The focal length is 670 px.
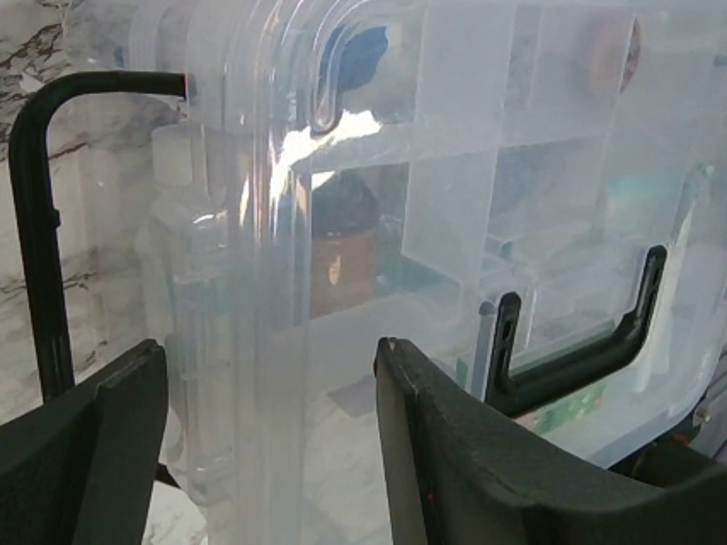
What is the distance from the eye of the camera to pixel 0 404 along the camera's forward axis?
231mm

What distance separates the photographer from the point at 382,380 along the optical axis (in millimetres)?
133

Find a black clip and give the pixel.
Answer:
(33, 244)

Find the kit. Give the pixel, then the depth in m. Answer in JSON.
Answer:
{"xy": [518, 159], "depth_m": 0.155}

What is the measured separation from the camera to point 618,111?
0.18 metres

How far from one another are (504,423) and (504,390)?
0.09 metres

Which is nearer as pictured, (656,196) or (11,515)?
(11,515)

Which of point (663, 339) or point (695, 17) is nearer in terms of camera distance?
point (695, 17)

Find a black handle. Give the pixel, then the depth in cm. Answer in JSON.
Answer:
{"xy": [578, 346], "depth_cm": 20.6}

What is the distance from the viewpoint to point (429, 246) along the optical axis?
5.73 inches

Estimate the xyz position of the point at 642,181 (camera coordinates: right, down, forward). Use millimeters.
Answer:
(79, -26, 197)

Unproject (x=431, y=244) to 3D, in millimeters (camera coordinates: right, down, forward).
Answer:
(14, -6, 146)

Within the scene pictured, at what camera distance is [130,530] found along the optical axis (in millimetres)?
108

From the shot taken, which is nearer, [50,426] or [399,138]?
[50,426]

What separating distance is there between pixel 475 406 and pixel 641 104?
0.12 m

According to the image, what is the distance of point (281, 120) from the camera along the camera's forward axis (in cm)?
11.1

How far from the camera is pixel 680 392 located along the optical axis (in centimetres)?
27.0

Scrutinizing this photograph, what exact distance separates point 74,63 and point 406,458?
6.87 inches

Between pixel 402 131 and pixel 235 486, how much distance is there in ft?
0.27

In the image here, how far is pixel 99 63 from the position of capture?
0.21m
